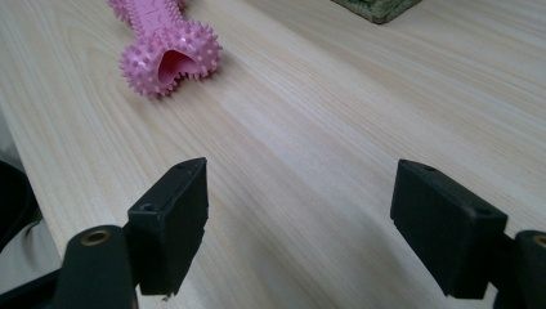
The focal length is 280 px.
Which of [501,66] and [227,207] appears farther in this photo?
[501,66]

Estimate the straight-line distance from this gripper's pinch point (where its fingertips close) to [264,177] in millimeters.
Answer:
29

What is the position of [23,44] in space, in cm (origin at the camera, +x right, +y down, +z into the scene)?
(-20.2, -8.9, 22.6)

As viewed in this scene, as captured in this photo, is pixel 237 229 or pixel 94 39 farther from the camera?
pixel 94 39

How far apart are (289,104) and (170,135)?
70mm

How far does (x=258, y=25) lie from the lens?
0.20m

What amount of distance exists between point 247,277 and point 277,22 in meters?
0.17

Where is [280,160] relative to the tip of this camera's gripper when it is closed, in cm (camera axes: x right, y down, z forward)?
(-0.5, -0.3, 3.0)

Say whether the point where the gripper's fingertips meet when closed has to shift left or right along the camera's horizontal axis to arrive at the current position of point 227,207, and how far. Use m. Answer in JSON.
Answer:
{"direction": "left", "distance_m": 0.030}

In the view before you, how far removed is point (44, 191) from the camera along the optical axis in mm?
151

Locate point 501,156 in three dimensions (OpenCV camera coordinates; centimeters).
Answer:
(10.8, 0.1, 13.1)

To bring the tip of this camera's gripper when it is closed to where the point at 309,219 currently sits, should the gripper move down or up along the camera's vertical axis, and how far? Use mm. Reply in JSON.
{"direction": "down", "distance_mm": 23}

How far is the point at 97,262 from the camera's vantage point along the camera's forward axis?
0.05 m

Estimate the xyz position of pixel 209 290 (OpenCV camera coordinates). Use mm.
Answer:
(-26, 56, 115)

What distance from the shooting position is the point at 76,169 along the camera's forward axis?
0.16 metres

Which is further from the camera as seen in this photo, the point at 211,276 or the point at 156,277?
the point at 211,276

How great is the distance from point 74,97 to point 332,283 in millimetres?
196

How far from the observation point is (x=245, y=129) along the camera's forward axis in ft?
0.51

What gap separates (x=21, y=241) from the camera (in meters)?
0.23

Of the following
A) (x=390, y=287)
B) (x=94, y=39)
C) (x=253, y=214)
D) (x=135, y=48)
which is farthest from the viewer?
(x=94, y=39)

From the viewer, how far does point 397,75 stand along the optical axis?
0.16m

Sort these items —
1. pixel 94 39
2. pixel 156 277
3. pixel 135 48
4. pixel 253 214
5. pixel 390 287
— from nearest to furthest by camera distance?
pixel 156 277 < pixel 390 287 < pixel 253 214 < pixel 135 48 < pixel 94 39

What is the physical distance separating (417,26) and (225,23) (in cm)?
13.2

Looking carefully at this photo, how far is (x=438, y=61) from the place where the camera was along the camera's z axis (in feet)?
0.54

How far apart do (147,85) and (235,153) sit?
2.51 inches

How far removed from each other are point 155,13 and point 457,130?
18.6cm

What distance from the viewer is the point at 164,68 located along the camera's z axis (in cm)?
16.4
